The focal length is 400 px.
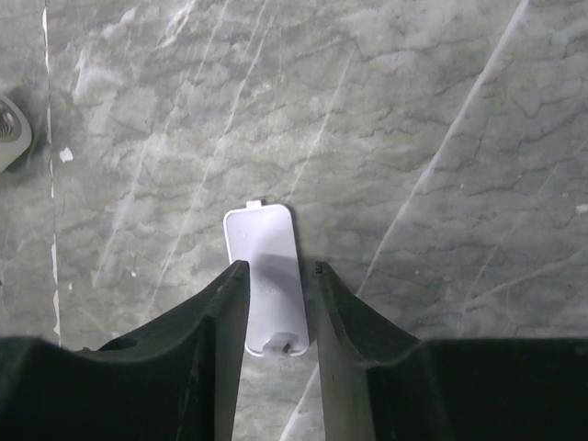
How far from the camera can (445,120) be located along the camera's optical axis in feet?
0.44

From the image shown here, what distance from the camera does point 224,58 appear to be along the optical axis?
5.92 inches

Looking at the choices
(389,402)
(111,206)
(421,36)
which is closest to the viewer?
(389,402)

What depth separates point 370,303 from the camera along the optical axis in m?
0.15

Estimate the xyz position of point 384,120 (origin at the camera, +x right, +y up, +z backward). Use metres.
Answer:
(0.032, 0.035, -0.139)

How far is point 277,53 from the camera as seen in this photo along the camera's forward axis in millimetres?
145

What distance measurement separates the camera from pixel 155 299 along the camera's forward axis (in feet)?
0.57

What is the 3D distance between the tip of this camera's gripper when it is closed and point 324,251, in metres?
0.02

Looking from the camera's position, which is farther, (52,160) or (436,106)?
(52,160)

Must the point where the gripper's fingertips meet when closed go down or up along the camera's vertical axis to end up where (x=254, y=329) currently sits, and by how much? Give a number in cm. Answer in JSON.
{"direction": "down", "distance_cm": 2.7}

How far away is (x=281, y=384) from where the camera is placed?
0.17 m

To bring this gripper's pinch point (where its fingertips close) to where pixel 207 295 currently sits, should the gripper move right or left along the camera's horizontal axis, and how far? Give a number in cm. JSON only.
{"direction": "left", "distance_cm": 1.8}

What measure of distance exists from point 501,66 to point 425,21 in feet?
0.09

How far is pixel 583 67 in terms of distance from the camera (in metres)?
0.12

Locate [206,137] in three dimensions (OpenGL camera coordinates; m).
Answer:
(-0.035, 0.033, -0.157)

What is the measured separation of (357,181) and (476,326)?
0.07 metres

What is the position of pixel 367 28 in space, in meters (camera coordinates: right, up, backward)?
(0.025, 0.066, -0.136)

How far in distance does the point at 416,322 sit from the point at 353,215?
0.05 metres

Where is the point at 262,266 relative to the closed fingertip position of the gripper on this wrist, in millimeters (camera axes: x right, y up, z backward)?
(-7, 0, -9)

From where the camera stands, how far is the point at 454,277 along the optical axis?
0.14m

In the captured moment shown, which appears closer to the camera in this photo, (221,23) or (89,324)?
(221,23)

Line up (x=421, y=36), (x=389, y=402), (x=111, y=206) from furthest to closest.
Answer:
(x=111, y=206), (x=421, y=36), (x=389, y=402)

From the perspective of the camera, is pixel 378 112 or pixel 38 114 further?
pixel 38 114

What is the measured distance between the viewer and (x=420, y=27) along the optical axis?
13.1cm

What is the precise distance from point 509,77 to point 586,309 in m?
0.08

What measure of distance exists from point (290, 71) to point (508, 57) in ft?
0.24

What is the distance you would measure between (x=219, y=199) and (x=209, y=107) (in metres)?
0.04
